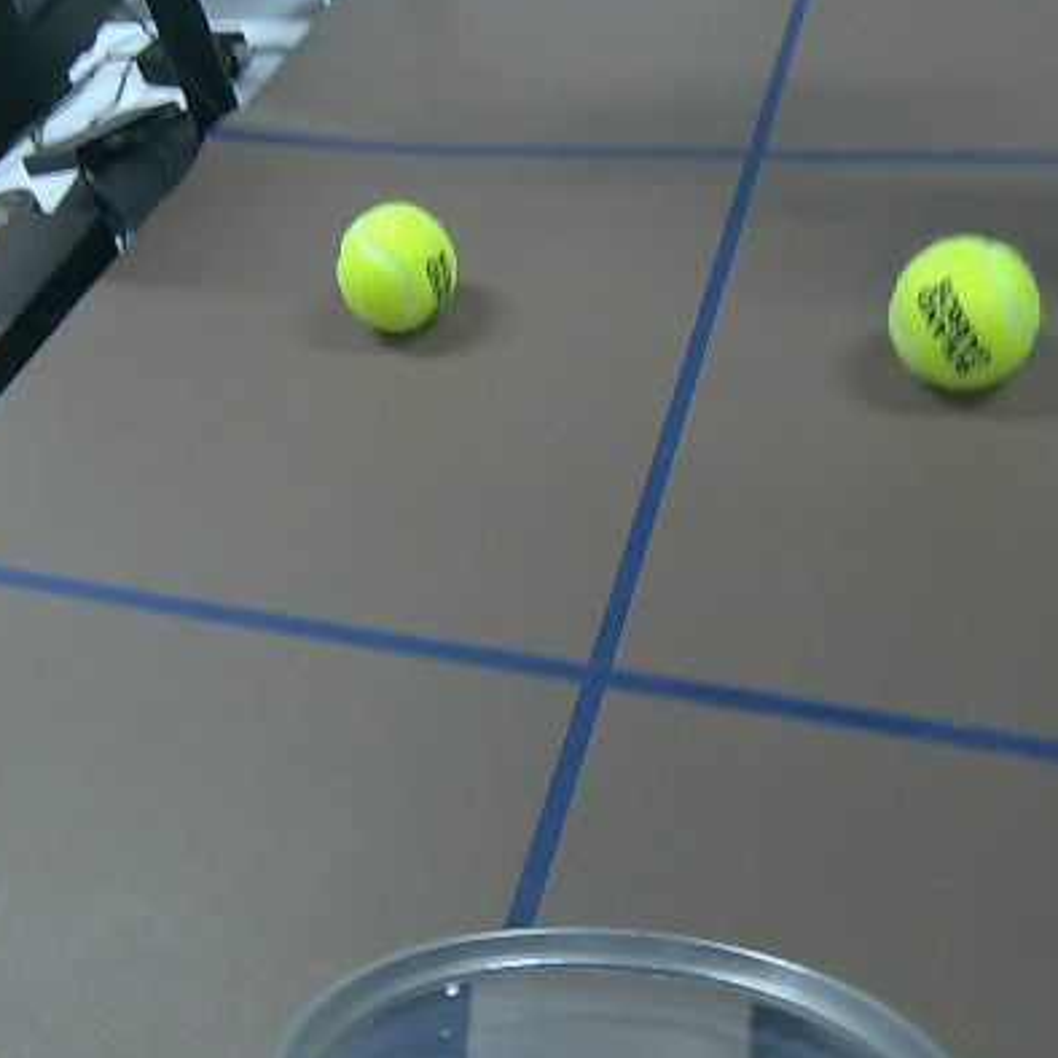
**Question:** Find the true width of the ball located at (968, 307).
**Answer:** Around 68 mm

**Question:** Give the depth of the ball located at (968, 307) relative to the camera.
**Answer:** Around 579 mm

